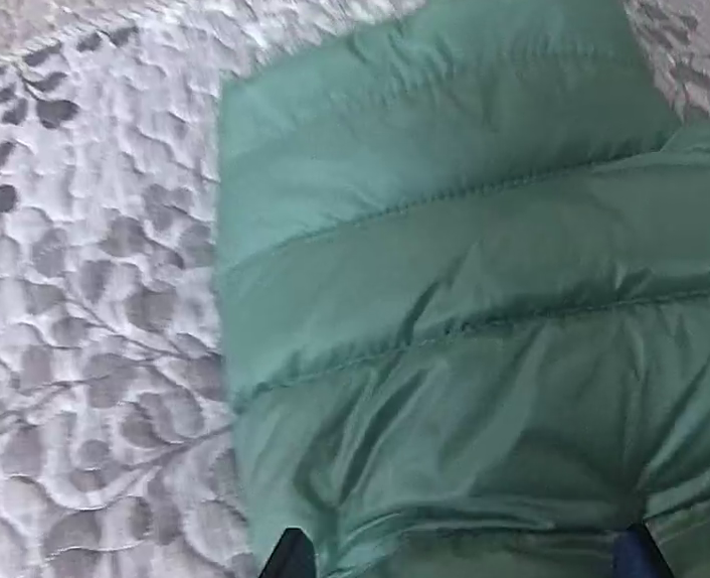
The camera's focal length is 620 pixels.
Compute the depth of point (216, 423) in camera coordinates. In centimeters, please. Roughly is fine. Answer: 21 cm
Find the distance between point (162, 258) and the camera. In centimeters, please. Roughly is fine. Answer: 25 cm
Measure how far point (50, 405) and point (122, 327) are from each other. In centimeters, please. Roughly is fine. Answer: 4 cm
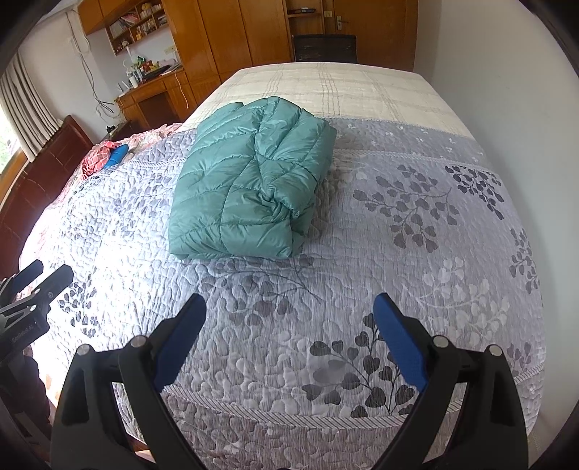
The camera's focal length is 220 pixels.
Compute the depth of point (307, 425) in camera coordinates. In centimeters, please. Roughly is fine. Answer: 19 cm
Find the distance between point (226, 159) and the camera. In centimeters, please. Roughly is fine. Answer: 33 cm
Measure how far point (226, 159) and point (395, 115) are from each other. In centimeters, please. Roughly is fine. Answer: 54 cm
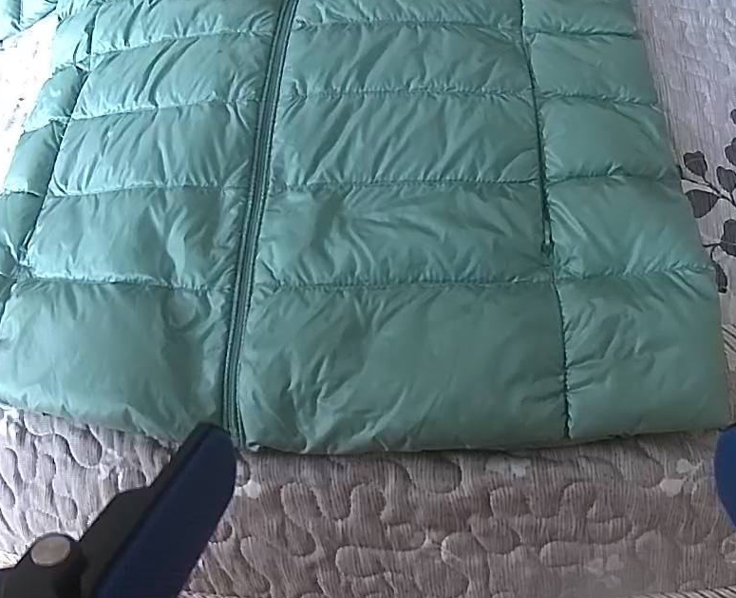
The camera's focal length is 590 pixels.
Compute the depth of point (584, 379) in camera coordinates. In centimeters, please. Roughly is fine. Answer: 25 cm
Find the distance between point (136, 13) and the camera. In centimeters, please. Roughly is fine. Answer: 35 cm
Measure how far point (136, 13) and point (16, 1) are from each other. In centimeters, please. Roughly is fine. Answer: 17 cm
